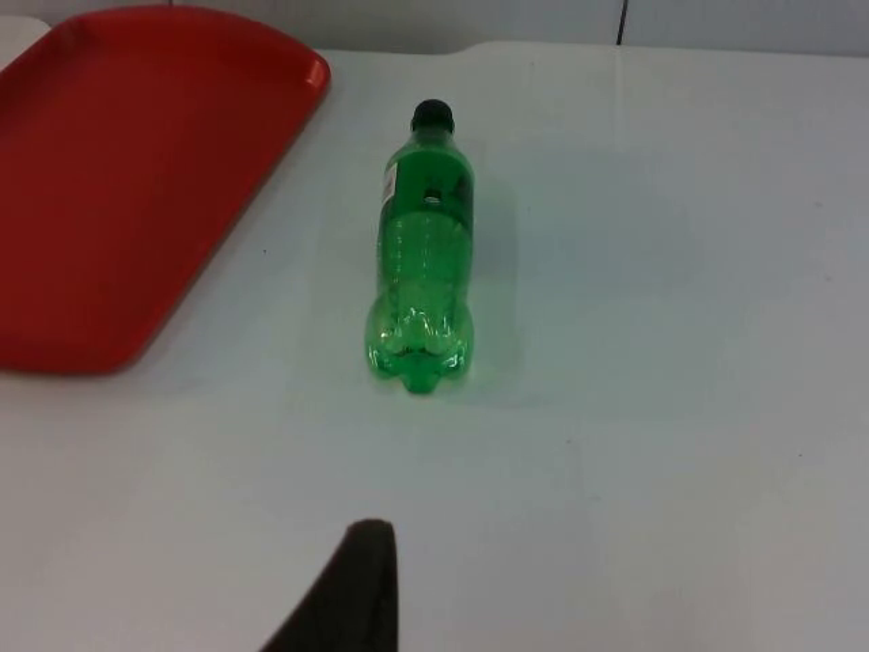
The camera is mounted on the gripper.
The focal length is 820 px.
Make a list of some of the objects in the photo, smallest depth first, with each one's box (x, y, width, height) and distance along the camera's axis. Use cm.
1. green plastic bottle: [365, 101, 109, 293]; 44.9 cm
2. red tray: [0, 7, 330, 367]; 63.7 cm

